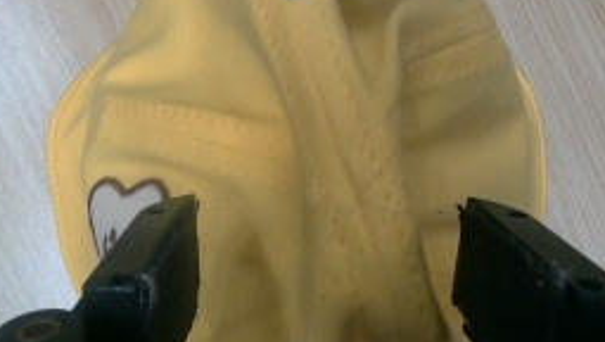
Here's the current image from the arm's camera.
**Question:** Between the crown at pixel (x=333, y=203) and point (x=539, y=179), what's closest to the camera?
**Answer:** the crown at pixel (x=333, y=203)

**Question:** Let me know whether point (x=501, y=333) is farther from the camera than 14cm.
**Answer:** no

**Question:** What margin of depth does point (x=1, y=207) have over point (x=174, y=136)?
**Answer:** ~9.0cm

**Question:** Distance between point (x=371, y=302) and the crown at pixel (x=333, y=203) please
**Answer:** ~1.9cm

